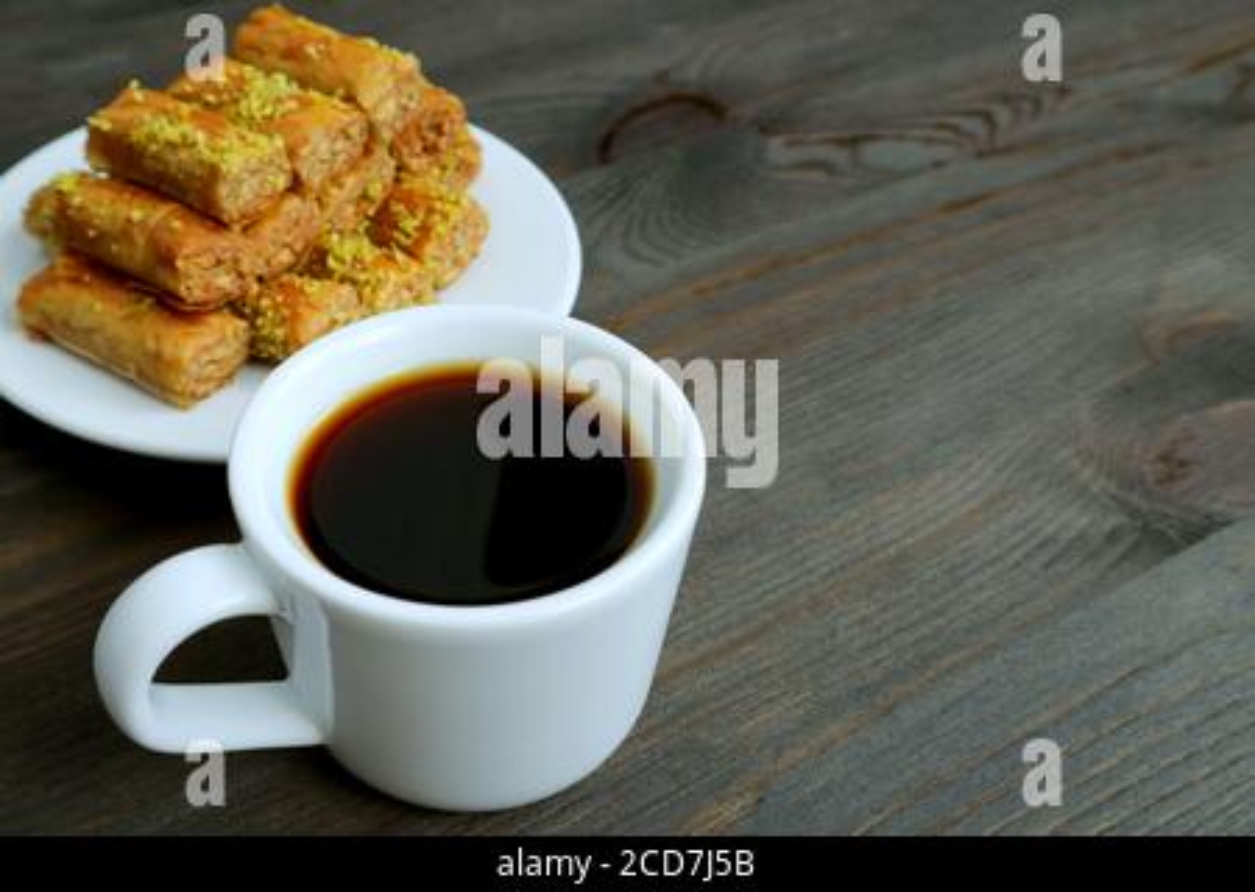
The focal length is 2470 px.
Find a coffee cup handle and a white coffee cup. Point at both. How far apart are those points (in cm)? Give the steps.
Coffee cup handle: at (168, 628), depth: about 42.0 cm
White coffee cup: at (408, 653), depth: about 41.4 cm
Offset in the image plane: about 4.1 cm
Depth offset = 42.0 - 41.4 = 0.6 cm
Total distance = sqrt(offset in the image plane^2 + depth offset^2) = sqrt(4.1^2 + 0.6^2) = 4.1 cm
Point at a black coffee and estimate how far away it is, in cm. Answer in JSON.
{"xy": [458, 497], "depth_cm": 44.7}
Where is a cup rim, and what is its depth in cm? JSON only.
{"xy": [428, 611], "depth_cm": 40.8}
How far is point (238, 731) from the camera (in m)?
0.441
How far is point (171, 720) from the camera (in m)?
0.436
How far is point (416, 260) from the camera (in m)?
0.544
